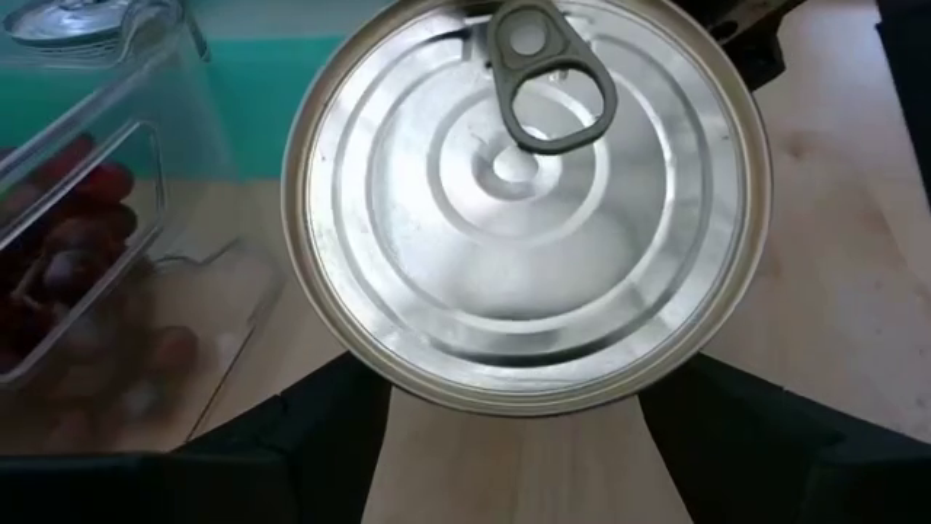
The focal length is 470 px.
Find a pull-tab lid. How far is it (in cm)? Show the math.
Pixel: (521, 275)
Opposite edges: (284, 207), (768, 207)
Apparent size = 768 - 284 = 484 px
True size: about 9.1 cm
Depth = focal length * true size / apparent size = 470 * 9.1 / 484 = 8.8 cm
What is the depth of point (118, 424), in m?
0.164
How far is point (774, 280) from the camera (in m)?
0.184
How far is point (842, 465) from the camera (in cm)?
5.3
